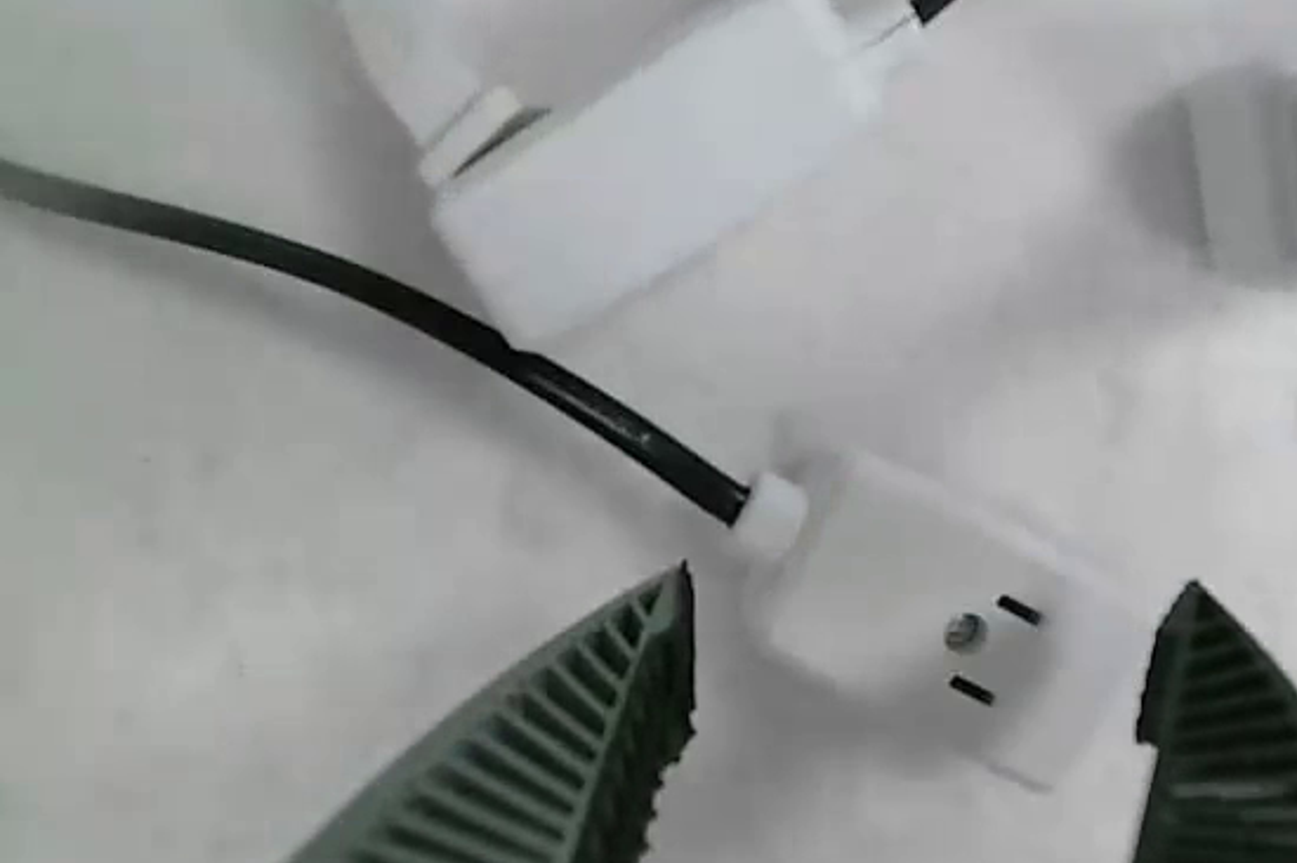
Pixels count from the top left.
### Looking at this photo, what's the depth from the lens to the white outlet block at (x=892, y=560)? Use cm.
About 13.8 cm from the camera.

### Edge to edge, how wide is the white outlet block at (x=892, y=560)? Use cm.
Maybe 2.8 cm.

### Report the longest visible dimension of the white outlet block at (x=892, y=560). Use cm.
Approximately 4.7 cm.

